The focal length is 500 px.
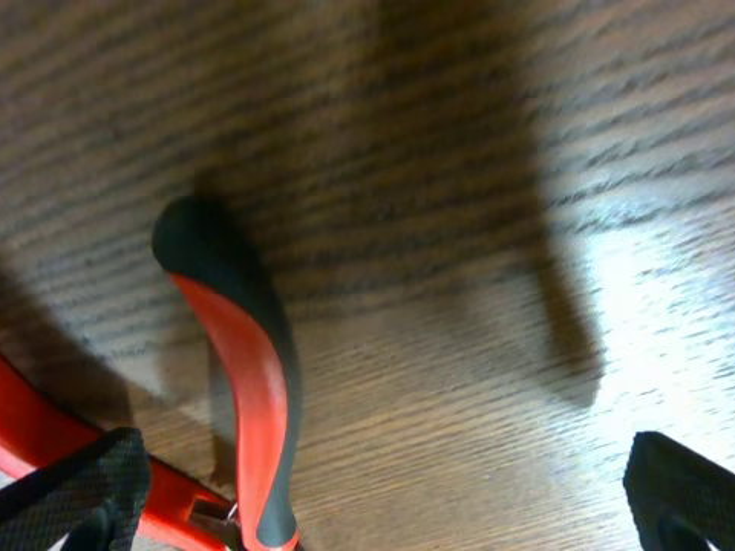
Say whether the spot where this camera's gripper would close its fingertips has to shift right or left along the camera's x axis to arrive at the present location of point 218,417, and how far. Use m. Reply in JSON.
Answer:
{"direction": "left", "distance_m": 0.035}

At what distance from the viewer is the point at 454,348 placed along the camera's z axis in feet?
0.321

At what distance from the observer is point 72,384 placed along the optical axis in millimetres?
103

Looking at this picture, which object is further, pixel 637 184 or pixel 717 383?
pixel 717 383

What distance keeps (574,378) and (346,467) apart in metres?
0.055

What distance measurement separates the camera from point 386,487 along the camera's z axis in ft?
0.387

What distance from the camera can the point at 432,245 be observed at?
0.087m

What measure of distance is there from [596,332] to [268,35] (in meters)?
0.079

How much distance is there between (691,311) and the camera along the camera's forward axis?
0.307 ft

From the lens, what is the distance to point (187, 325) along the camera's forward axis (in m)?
0.095

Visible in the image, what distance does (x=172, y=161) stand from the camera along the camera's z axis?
8.0cm

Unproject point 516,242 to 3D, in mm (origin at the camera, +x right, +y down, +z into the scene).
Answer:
(26, -6, 87)

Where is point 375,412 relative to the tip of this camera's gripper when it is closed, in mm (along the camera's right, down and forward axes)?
(-2, -5, 12)

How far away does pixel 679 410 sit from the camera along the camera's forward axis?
0.106 m

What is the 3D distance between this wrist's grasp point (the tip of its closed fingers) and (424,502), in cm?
3.5

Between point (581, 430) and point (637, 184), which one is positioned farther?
point (581, 430)

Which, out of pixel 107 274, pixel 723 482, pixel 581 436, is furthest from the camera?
pixel 581 436

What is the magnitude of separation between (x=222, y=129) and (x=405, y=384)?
60 mm

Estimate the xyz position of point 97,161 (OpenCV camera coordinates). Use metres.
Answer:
(-0.043, -0.018, 0.080)

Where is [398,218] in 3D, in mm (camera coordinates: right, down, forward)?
(5, -10, 84)

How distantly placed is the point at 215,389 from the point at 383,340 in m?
0.036

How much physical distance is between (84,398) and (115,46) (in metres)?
0.070

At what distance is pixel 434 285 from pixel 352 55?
41 millimetres

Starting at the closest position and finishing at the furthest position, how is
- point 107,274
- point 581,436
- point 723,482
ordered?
point 723,482
point 107,274
point 581,436

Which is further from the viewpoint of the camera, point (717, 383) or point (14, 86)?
point (717, 383)

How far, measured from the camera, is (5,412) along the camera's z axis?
9.5cm

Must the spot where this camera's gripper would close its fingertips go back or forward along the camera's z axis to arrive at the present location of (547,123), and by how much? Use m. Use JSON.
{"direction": "back", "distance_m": 0.018}
